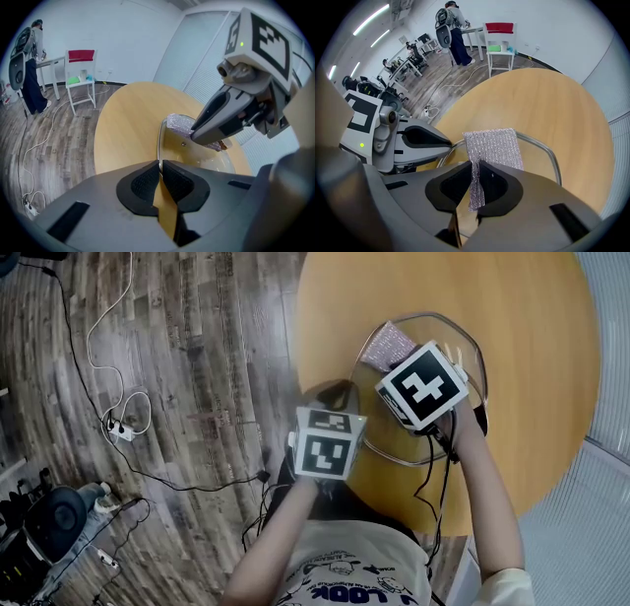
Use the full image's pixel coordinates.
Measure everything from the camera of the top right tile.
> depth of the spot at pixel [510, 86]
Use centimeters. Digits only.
18.1
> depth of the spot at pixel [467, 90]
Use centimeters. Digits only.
119.6
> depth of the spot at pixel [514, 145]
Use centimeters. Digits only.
12.1
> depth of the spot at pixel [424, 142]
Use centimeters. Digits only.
13.3
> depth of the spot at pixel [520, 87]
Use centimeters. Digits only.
17.4
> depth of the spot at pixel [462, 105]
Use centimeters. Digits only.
19.1
